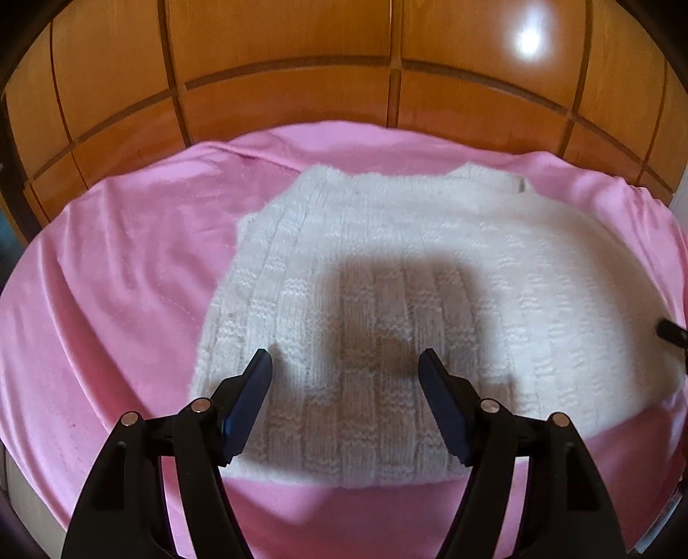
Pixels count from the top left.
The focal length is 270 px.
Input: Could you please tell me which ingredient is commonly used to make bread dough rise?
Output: Yeast.
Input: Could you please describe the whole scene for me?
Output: A pale knitted item lies spread out on smooth pink fabric, with glossy orange-brown wooden panels behind it. Black gripper fingers reach in from the bottom of the view.
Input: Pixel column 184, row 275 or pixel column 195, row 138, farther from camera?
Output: pixel column 195, row 138
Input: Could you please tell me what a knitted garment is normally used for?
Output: It is normally worn to keep the body warm.
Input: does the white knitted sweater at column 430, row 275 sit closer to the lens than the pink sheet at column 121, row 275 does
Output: yes
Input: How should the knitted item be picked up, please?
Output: Gently, without snagging or stretching it.
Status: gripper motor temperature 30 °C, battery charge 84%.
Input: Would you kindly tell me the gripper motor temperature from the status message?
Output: The gripper motor temperature is 30 °C.
